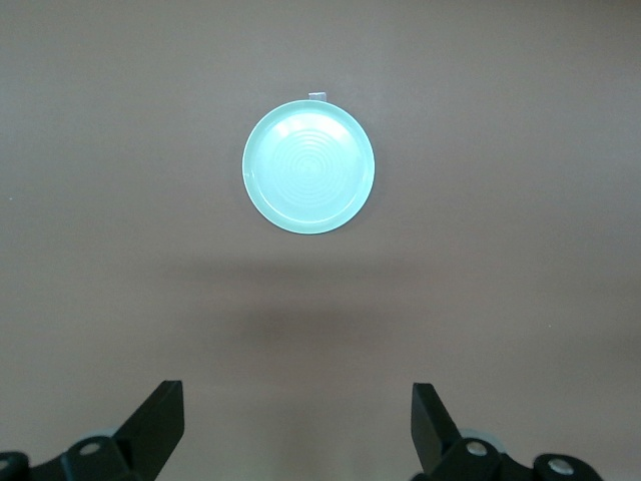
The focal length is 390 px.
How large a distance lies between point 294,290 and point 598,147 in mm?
496

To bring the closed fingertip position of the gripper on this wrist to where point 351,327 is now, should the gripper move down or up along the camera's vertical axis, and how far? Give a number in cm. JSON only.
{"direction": "down", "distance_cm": 6.6}

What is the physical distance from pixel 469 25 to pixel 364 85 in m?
0.164

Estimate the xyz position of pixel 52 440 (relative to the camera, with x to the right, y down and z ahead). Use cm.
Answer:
(-44.1, 31.8, 62.6)

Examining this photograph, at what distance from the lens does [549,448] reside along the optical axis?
65.5 centimetres

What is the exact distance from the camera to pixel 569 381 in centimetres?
63.5

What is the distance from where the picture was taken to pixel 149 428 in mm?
121

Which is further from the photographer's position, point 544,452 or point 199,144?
point 544,452

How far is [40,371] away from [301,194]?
19.49 inches

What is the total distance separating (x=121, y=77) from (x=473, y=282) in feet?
1.927

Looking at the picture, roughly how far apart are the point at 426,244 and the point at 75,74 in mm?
548

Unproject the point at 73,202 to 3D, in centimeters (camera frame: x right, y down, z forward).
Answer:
(-36.2, -6.1, 55.7)

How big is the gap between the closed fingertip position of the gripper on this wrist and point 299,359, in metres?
0.465

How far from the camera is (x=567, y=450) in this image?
65.7cm

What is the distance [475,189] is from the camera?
1.874ft

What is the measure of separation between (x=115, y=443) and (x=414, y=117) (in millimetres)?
534

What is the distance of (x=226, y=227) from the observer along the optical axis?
22.49 inches

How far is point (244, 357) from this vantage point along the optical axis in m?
0.609

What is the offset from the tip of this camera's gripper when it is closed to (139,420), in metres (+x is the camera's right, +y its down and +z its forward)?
(-0.046, -0.008, -0.046)

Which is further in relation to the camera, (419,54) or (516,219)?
(516,219)

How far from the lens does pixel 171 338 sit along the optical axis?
0.600 metres

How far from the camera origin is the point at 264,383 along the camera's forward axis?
619mm

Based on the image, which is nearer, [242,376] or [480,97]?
[480,97]

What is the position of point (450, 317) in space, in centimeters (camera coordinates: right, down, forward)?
(19.8, 11.3, 60.7)

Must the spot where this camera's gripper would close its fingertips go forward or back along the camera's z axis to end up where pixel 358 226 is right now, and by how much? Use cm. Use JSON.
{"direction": "forward", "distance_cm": 41.3}
